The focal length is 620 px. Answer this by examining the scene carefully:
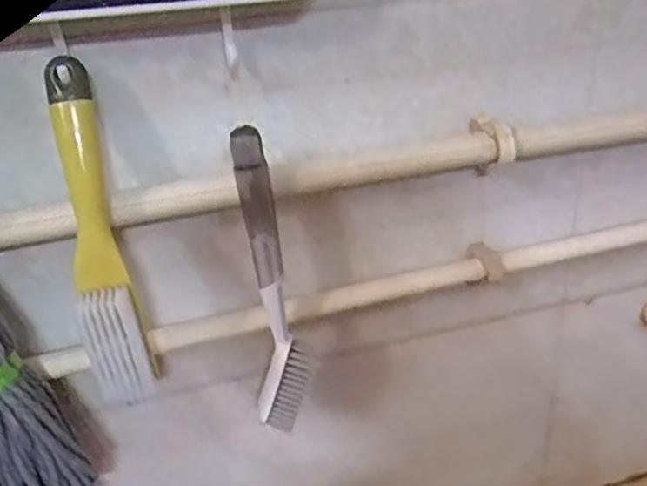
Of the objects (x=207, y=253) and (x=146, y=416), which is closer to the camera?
(x=207, y=253)

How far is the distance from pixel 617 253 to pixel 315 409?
33.4 cm

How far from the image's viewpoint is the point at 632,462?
78.2 cm

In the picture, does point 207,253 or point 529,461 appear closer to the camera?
point 207,253

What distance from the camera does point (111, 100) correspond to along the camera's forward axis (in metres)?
0.424

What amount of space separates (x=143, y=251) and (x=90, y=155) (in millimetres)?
100

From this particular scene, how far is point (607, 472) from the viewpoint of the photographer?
2.564 ft

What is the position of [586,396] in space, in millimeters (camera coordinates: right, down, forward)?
(294, 171, 697)

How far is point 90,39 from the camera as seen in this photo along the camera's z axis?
400mm

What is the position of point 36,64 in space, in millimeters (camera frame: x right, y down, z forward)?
(-182, -114, 397)

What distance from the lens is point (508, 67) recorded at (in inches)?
19.03

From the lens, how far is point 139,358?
0.417 m

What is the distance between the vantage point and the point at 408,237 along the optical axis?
53.9 cm

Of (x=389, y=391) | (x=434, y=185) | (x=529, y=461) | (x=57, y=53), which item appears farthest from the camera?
(x=529, y=461)

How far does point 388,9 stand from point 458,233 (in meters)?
0.206

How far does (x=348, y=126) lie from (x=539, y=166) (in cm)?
18.3

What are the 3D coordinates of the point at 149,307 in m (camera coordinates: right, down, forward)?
(-0.140, 0.052, 0.502)

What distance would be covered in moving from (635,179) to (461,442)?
32.4 cm

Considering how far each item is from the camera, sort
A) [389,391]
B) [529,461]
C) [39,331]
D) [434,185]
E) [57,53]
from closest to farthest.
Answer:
[57,53] → [39,331] → [434,185] → [389,391] → [529,461]

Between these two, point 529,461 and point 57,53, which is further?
point 529,461

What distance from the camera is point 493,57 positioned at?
18.84 inches

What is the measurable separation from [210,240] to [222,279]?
0.116 feet

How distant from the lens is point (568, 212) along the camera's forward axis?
0.586 meters
